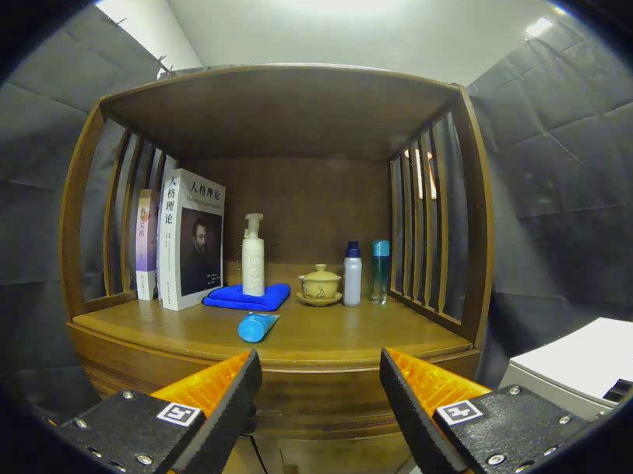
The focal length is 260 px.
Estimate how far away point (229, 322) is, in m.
0.343
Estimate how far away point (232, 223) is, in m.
0.580
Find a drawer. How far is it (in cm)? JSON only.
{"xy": [320, 405], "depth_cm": 21.4}
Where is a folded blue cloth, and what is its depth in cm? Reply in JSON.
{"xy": [241, 301], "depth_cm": 42.5}
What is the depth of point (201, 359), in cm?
22.5
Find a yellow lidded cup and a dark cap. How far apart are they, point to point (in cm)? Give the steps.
Yellow lidded cup: at (320, 283), depth ≈ 45.7 cm
Dark cap: at (353, 250), depth ≈ 47.4 cm
Offset across the image ≈ 9.3 cm
Depth offset = 47.4 − 45.7 = 1.7 cm
Distance = √(offset across the image² + depth offset²) = √(9.3² + 1.7²) = 9.5 cm
